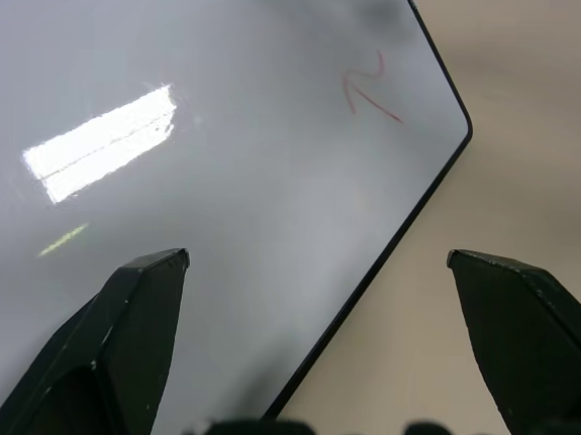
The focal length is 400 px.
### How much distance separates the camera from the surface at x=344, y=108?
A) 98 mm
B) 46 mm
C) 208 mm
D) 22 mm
C) 208 mm

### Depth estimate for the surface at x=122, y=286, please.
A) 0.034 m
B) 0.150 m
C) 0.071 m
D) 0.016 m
C) 0.071 m

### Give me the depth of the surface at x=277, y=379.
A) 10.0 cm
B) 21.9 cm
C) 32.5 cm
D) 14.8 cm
D) 14.8 cm

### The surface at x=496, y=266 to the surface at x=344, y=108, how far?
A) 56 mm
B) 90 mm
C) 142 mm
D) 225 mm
C) 142 mm

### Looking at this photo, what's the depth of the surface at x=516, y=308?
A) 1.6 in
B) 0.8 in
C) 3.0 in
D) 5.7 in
C) 3.0 in

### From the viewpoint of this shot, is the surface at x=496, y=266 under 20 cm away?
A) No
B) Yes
B) Yes

